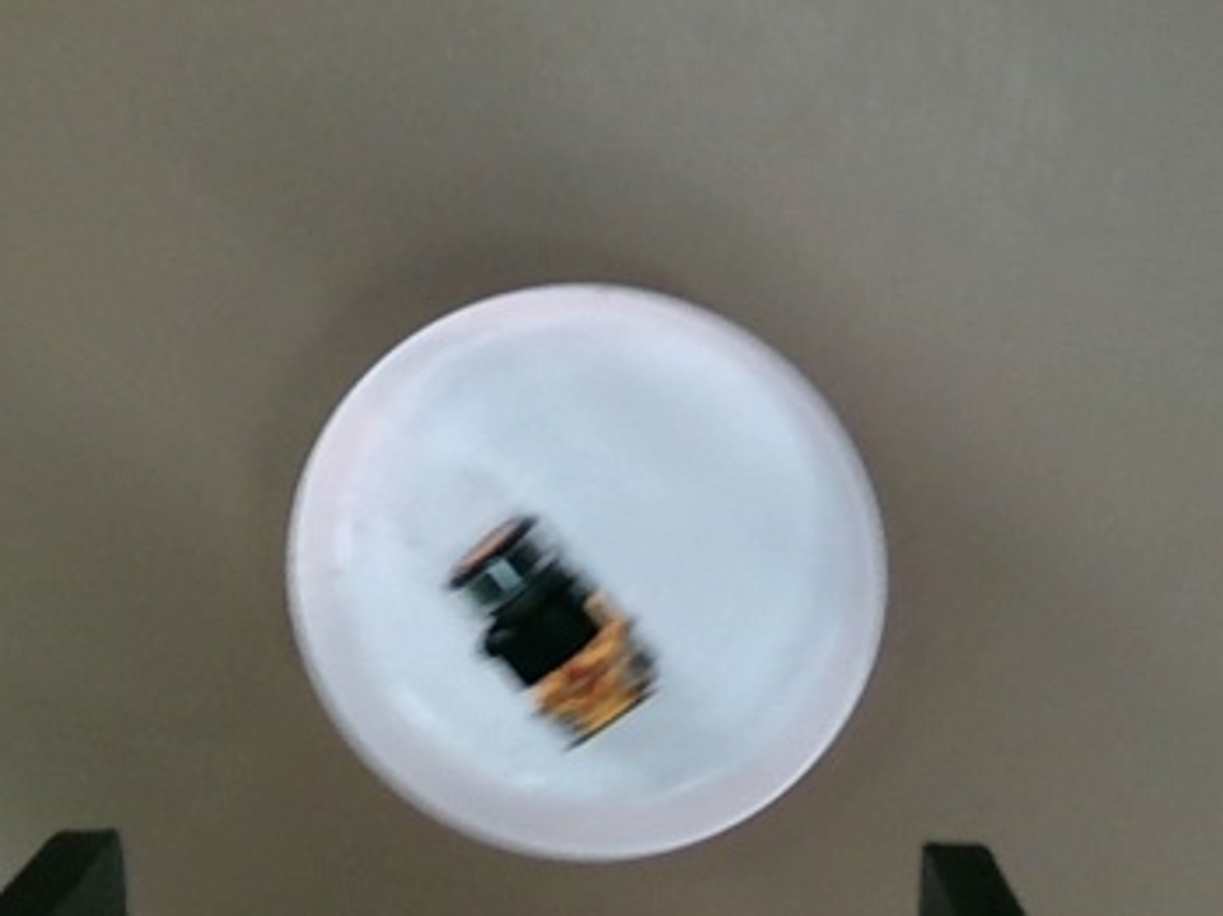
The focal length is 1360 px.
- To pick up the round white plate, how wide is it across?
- 18.7 cm
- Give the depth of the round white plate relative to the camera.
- 42.2 cm
